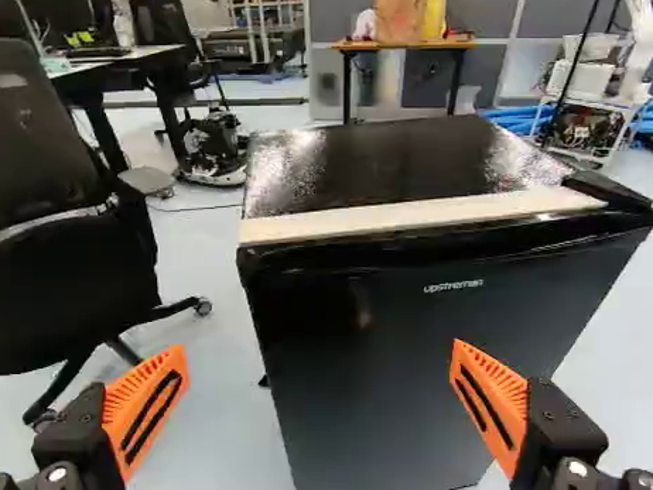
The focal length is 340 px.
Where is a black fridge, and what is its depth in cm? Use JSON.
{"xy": [397, 239], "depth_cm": 35.5}
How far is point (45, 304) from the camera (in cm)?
79.3
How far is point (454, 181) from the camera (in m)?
0.443
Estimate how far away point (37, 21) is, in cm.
162.8
